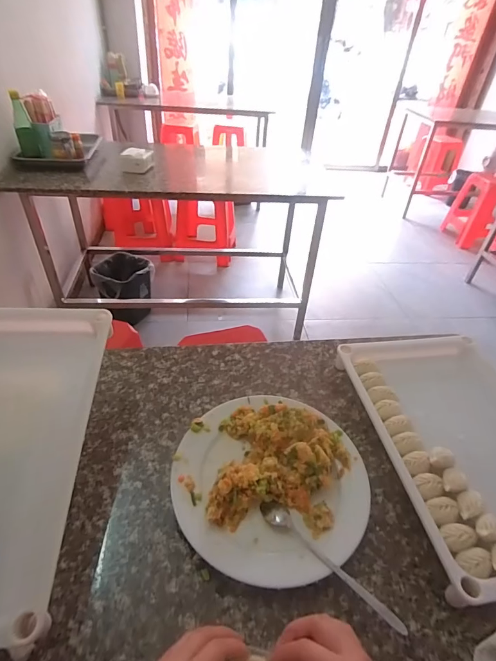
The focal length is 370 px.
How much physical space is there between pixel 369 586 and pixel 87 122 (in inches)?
98.71

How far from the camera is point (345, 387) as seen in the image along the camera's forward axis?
63.3cm

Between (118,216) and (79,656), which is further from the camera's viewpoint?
(118,216)

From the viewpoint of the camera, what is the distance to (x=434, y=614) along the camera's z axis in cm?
39.9

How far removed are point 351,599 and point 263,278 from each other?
76.40 inches

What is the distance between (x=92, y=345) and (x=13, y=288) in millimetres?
1045

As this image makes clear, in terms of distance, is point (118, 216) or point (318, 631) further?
point (118, 216)

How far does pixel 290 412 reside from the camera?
539mm

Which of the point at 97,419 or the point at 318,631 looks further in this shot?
the point at 97,419

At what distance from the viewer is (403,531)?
462mm

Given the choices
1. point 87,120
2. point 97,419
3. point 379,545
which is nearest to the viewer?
point 379,545

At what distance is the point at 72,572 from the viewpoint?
0.410 meters

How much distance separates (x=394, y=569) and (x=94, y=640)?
327mm

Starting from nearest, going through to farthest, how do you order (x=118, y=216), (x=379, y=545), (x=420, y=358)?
1. (x=379, y=545)
2. (x=420, y=358)
3. (x=118, y=216)

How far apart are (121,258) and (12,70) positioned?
809 mm

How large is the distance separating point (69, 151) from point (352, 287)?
1476mm

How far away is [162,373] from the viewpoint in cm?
63.1

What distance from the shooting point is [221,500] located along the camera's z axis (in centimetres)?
44.4

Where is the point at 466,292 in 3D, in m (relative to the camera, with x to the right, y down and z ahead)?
(1.268, -0.218, 2.167)

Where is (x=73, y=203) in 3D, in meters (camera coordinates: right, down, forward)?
(-0.825, -0.600, 1.764)

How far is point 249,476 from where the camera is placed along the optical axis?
453 mm

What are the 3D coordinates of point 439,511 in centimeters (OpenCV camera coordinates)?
(22.7, 21.5, 44.3)

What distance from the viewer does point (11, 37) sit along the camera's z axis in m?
1.397
